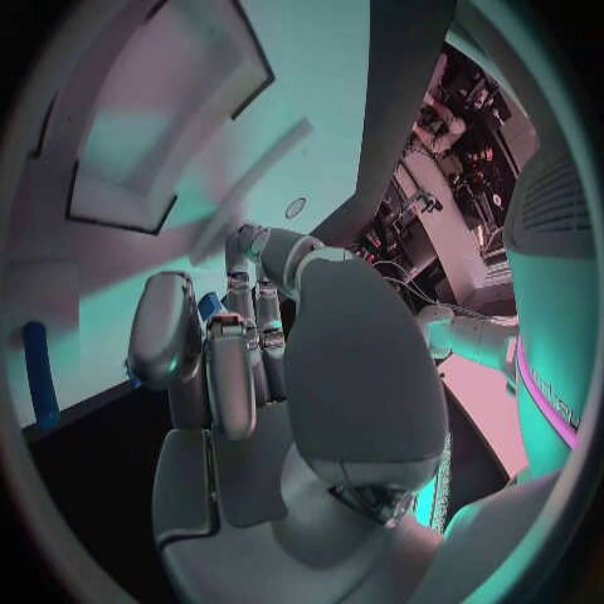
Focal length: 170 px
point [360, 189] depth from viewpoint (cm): 22.2
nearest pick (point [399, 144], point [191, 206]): point [191, 206]
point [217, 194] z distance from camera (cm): 8.2
